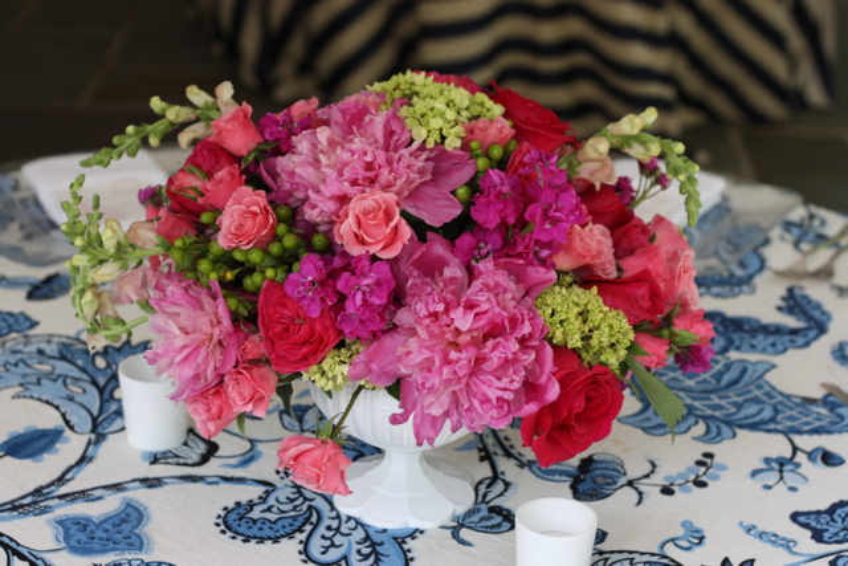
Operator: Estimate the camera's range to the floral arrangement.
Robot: Approx. 91.2 centimetres.
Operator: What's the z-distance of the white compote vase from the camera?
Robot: Approx. 104.8 centimetres.
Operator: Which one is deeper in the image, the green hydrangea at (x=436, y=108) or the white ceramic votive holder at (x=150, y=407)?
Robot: The white ceramic votive holder.
